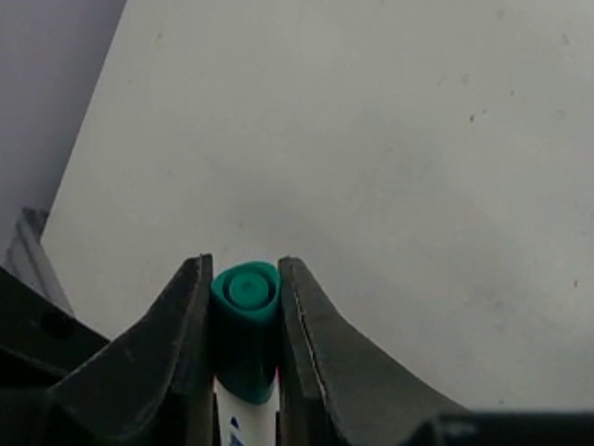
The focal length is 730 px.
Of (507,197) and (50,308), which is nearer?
(50,308)

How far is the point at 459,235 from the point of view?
1.013ft

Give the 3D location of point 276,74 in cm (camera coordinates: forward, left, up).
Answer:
(42.0, 1.2, 8.7)

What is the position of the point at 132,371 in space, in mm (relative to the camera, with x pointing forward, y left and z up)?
(86, 19, -17)

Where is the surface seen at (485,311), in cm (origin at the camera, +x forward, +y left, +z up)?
(29.5, -7.4, -3.4)

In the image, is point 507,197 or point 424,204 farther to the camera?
point 424,204

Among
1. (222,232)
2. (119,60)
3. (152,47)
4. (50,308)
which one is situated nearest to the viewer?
(50,308)

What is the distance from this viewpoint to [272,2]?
432mm

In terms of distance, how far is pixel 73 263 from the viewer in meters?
0.608

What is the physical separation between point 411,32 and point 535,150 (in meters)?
0.091

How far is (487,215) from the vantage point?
11.80 inches

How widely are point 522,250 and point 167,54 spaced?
1.087 ft

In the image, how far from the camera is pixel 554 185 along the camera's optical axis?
278 millimetres

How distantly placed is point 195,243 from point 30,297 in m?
0.287

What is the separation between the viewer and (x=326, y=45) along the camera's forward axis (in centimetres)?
38.8

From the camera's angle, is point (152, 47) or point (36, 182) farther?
point (36, 182)

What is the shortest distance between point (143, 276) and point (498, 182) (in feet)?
0.955

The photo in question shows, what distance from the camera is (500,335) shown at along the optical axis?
0.951ft

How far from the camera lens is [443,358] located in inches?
12.18

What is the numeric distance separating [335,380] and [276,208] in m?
0.322

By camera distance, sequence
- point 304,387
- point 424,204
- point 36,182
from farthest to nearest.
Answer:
point 36,182
point 424,204
point 304,387

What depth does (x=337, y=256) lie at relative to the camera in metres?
0.363

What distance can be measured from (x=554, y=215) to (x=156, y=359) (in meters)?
0.220
